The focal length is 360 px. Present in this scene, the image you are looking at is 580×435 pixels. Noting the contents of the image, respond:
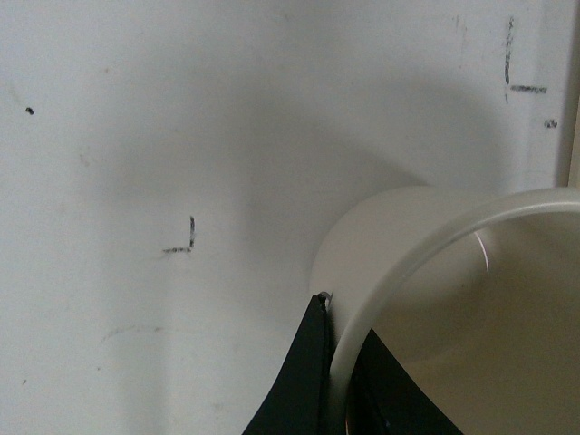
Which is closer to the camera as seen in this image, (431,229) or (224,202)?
(431,229)

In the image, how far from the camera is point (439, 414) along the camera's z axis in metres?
0.061

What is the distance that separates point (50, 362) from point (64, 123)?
100 mm

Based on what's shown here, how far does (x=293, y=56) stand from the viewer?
0.491ft

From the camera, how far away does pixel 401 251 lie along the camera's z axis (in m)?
0.070

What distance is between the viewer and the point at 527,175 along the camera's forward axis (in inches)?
6.32

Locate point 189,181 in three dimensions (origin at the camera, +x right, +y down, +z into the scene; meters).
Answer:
(-0.042, -0.017, 0.151)

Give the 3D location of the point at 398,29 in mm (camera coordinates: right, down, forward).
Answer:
(46, -82, 152)

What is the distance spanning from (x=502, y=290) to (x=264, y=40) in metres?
0.143

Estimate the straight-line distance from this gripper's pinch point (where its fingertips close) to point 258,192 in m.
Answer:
0.066

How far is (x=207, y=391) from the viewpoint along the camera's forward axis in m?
0.158

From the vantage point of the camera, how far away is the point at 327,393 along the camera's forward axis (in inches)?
2.75

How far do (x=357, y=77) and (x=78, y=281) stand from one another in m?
0.145

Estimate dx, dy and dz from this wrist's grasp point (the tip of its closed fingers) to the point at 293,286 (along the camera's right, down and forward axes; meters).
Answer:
(-0.007, 0.006, 0.056)

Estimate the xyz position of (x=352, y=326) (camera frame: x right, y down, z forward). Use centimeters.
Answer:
(1.2, 2.1, 7.2)

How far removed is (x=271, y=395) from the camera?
6.5cm

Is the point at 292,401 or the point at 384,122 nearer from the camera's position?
the point at 292,401

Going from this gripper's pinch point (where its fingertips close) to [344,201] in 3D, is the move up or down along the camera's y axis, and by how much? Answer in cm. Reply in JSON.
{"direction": "up", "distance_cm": 3.0}

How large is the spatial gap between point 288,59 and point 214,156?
0.166ft

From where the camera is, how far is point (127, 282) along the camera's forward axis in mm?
152

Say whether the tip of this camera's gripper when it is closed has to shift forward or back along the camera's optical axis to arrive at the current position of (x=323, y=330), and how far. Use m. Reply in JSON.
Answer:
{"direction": "back", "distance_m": 0.020}

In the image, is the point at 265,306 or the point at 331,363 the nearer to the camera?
the point at 331,363

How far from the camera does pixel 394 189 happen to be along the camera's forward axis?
0.155m

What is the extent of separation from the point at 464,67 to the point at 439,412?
0.476ft
